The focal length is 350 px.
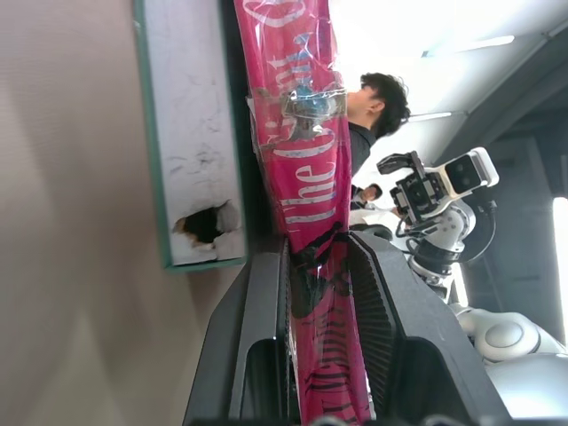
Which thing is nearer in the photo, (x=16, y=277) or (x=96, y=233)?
(x=16, y=277)

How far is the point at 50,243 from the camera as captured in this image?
77 millimetres

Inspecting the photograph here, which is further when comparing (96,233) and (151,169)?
(151,169)

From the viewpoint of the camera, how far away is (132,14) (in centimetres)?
12.4

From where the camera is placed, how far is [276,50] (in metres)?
0.09

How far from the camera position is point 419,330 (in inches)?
2.46

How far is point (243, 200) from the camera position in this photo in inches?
5.04

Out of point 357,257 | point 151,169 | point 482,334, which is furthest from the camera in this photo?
point 482,334

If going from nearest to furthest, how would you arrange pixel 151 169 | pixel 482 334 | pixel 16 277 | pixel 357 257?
pixel 16 277, pixel 357 257, pixel 151 169, pixel 482 334

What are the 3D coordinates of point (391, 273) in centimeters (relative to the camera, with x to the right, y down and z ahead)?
(2.2, 1.3, 7.4)

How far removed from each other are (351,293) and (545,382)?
1.056 feet

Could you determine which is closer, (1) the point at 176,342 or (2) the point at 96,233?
(2) the point at 96,233

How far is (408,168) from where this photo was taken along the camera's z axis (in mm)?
442

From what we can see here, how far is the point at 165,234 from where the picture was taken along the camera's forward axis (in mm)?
131

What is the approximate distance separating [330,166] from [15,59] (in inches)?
2.92

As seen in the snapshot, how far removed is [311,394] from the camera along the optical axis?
0.11 metres

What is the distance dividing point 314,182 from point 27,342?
0.235ft

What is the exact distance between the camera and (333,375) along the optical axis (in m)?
0.10

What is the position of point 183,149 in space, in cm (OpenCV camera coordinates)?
(-3.8, -2.4, 12.8)

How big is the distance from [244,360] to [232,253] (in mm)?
73

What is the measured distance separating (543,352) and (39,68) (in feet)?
1.44

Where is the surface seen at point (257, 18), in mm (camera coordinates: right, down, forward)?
(-7, -49, 87)
